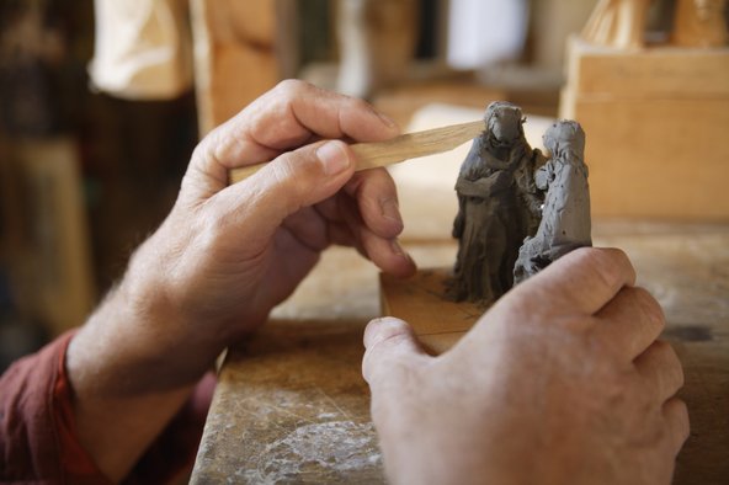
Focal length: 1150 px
The width across the clay figurine at (x=493, y=207) works out to 4.3 centimeters.
Between the wooden plank at (x=429, y=308) and the wooden box at (x=653, y=129), the object deeper in the scene is the wooden box.
The distance between the lens and the wooden sculpting tool at (x=397, y=147) is 59.3 centimeters.
